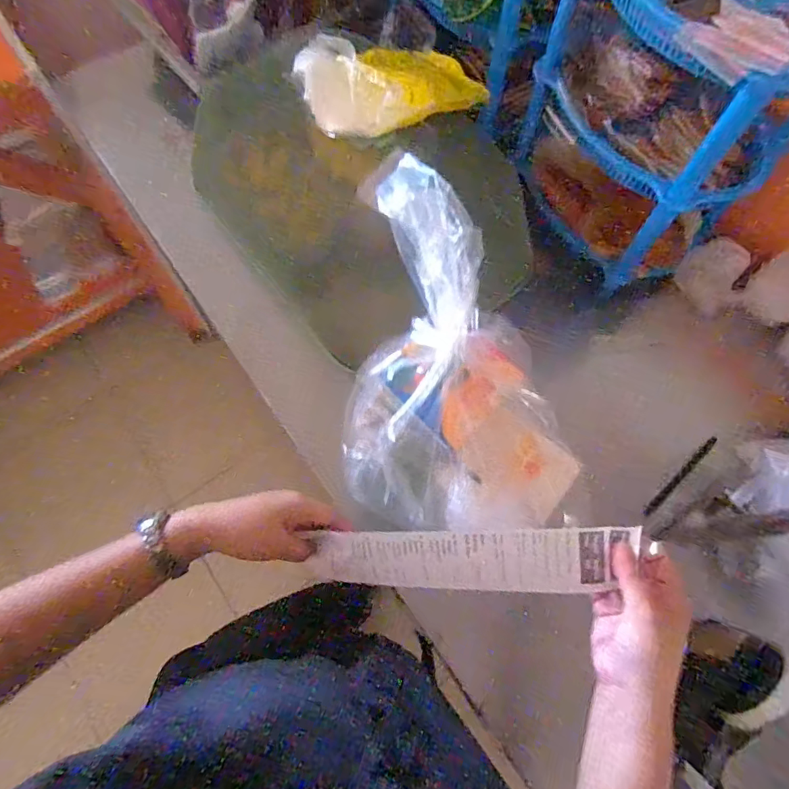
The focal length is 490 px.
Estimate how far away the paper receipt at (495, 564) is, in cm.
39.6
